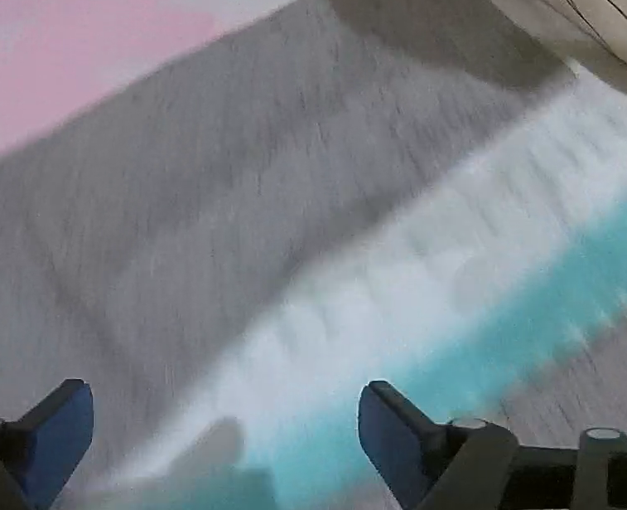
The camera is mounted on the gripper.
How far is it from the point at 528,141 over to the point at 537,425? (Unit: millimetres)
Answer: 121 millimetres.
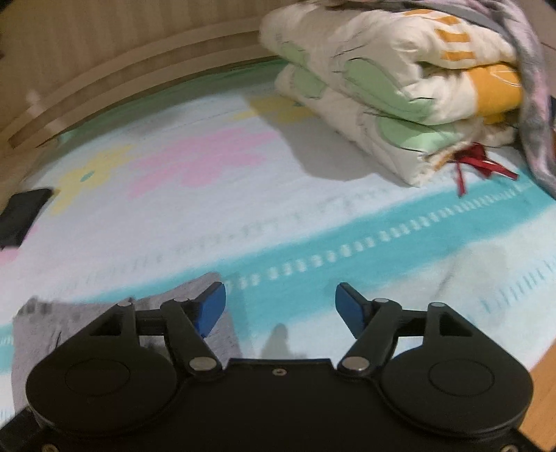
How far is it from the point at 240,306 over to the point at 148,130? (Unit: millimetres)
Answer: 686 millimetres.
